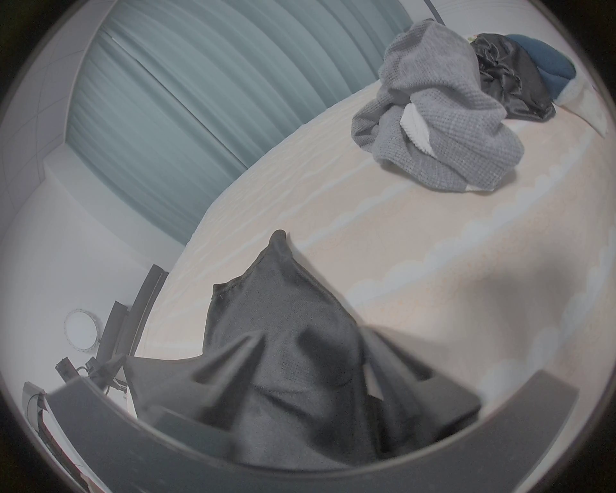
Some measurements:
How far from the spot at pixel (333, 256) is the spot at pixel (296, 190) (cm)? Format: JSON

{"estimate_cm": 17.0}

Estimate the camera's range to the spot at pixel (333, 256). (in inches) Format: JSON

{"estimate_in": 5.5}

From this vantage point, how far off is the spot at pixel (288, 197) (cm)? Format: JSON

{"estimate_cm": 27.4}

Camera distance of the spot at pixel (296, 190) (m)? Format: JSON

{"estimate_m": 0.271}

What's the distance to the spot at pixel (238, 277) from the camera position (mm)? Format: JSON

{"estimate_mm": 223}

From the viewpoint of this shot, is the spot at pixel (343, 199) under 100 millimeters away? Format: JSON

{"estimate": false}

